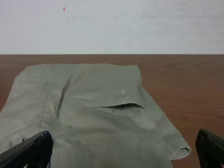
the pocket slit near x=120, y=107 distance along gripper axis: 146 millimeters
